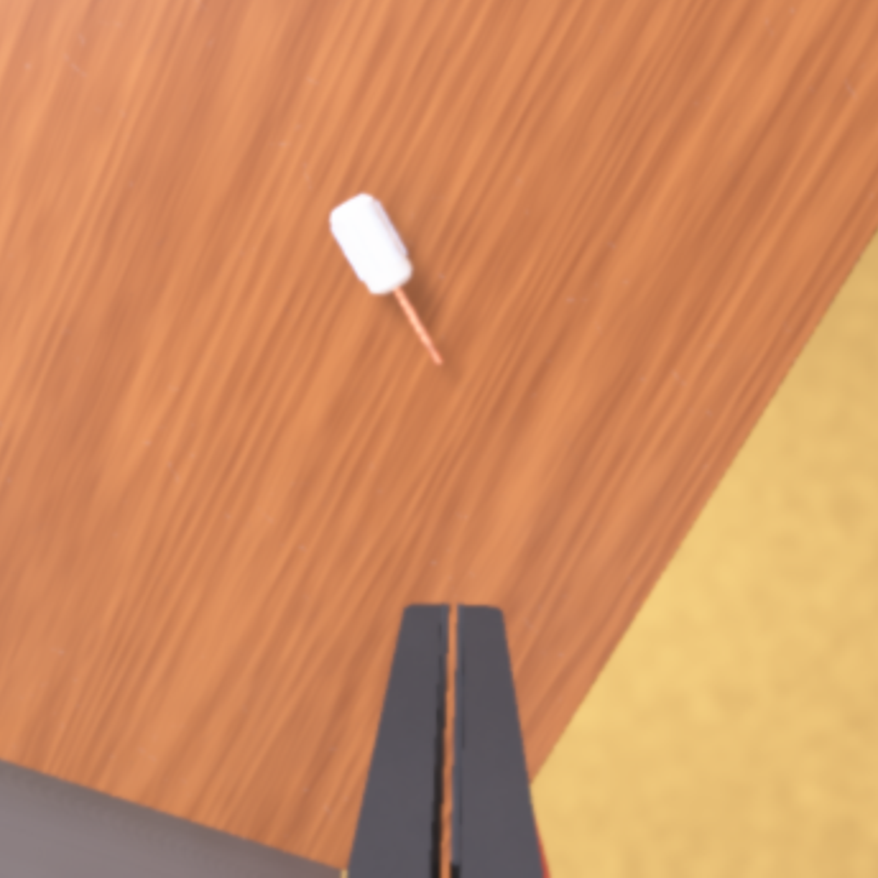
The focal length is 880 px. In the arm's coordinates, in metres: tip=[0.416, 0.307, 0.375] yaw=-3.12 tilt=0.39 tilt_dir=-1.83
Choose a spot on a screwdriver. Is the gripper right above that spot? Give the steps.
Screwdriver: at (376, 253)
Spot straight below the gripper: (392, 291)
Gap right in the image ~ -0.008 m
Gap up in the image ~ 0.020 m
Image right, in the arm's axes = (cos(yaw), sin(yaw)) = (cos(-3.12), sin(-3.12)) = (-1.000, -0.022)
Image up, in the arm's axes = (-sin(yaw), cos(yaw)) = (0.022, -1.000)
Move = gap right * image right + gap up * image up = -0.008 * (-1.000, -0.022) + 0.020 * (0.022, -1.000) = (0.008, -0.020) m
Goal = tip + move = (0.416, 0.307) + (0.008, -0.020) = (0.424, 0.287) m
Distance to move = sqrt(0.008**2 + (-0.020)**2) = 0.022 m
Lined up (within 0.02 m)? 0.022 >= 0.02, so no
